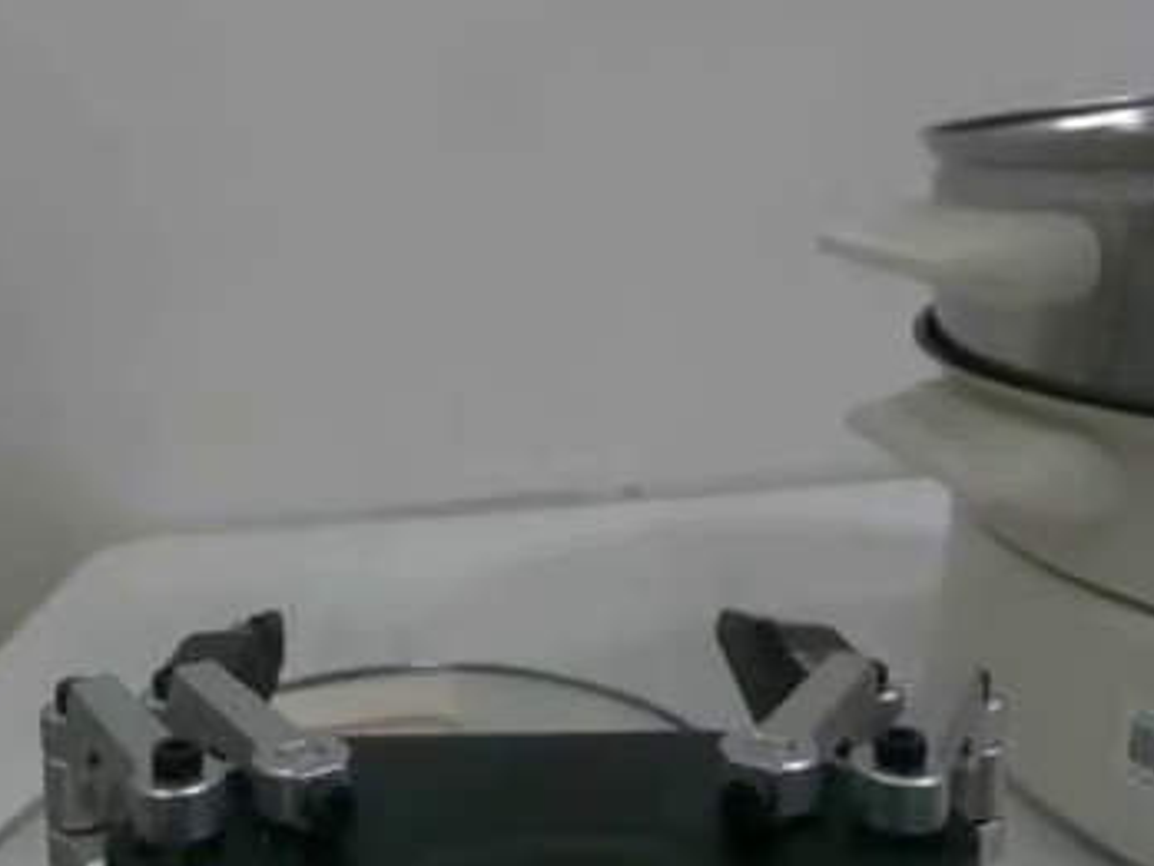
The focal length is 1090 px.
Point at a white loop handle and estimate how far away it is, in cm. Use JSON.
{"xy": [1016, 466], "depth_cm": 30.6}
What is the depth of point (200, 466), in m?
0.705
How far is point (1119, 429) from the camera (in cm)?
28.8
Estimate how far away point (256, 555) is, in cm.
65.3
